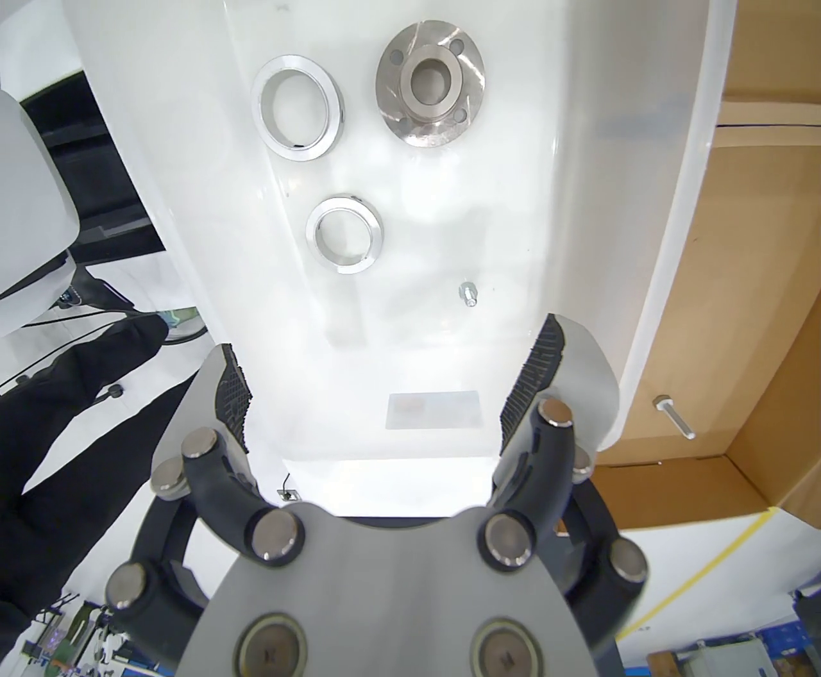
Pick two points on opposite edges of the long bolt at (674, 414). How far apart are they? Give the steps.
True span ≈ 4.1 cm
Edge pixels: (657, 396), (695, 436)
Span in pixels = √((695 - 657)² + (436 - 396)²) = 55 px
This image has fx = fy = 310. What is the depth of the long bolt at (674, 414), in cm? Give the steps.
Depth = focal length · true span / span in pixels = 310 · 4.1 / 55 = 23.1 cm
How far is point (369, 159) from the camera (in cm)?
18.2
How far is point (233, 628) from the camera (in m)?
0.045
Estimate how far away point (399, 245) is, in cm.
20.9
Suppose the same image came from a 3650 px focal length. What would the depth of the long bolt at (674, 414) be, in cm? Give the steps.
Depth = focal length · true span / span in pixels = 3650 · 4.1 / 55 = 272.1 cm
